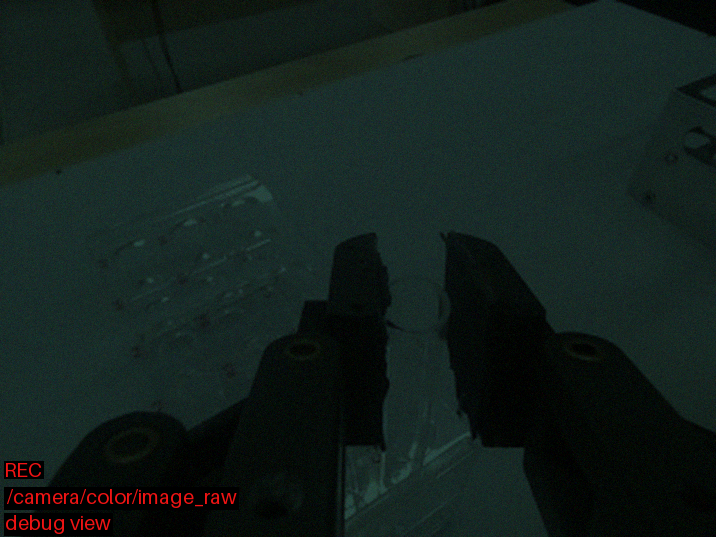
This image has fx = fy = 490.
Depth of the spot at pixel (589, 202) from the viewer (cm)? 31.6 cm
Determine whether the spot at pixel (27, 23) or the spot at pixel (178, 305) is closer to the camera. The spot at pixel (178, 305)
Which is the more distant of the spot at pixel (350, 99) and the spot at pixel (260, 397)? The spot at pixel (350, 99)
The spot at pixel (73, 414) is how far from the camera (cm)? 22.6 cm
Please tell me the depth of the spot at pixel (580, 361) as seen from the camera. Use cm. 7.0 cm
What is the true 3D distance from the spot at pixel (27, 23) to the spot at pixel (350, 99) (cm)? 273.8 cm
